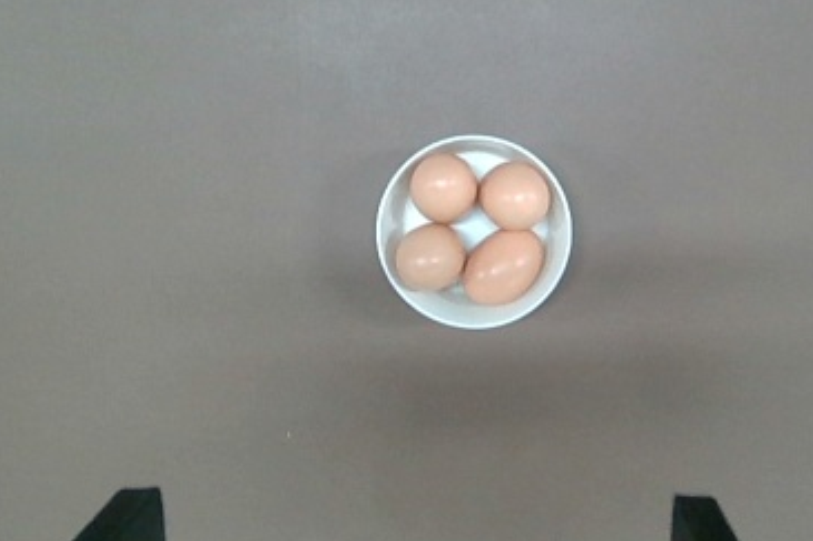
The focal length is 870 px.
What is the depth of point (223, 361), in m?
0.581
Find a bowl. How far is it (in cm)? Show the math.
Pixel: (484, 152)
Opposite edges: (377, 232), (571, 232)
Span in the image = 571 - 377 = 194 px
Real span: about 12.0 cm
Distance = focal length * real span / span in the image = 870 * 12.0 / 194 = 53.8 cm
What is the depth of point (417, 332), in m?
0.578
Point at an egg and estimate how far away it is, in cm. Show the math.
Pixel: (508, 261)
Opposite edges: (471, 299), (534, 237)
Span in the image = sqrt((534 - 471)^2 + (299 - 237)^2) = 88 px
Real span: about 5.4 cm
Distance = focal length * real span / span in the image = 870 * 5.4 / 88 = 53.4 cm
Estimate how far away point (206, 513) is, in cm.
59.3
